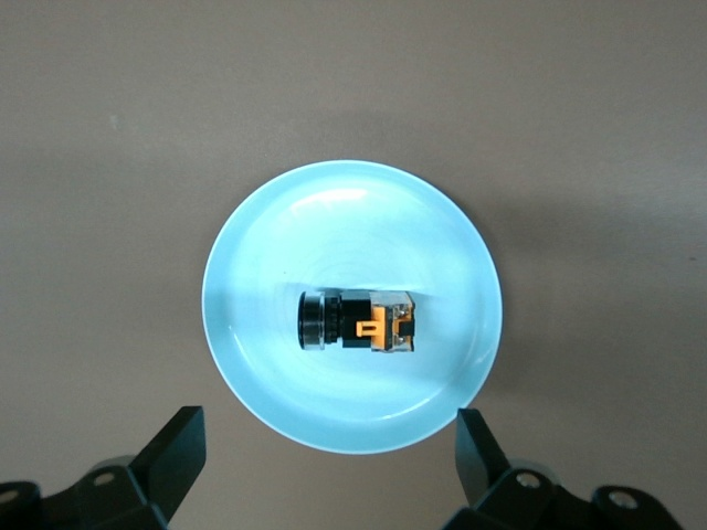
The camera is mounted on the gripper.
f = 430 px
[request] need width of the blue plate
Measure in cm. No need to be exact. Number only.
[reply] 19
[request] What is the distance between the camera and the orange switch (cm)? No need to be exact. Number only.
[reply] 24
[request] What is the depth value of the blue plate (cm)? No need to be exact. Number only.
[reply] 27
